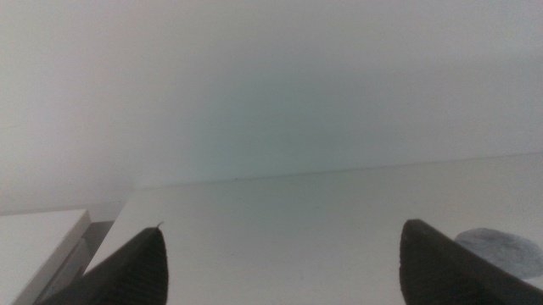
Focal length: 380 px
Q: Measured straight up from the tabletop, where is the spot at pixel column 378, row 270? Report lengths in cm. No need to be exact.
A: 0 centimeters.
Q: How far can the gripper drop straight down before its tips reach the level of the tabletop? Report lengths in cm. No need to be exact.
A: 21 centimeters.
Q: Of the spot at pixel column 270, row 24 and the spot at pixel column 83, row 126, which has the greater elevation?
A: The spot at pixel column 270, row 24.
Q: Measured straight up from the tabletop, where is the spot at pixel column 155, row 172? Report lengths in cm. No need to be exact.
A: 3 centimeters.
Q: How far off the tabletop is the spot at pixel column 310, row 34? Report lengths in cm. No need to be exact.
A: 23 centimeters.
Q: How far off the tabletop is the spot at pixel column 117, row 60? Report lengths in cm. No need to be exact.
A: 22 centimeters.
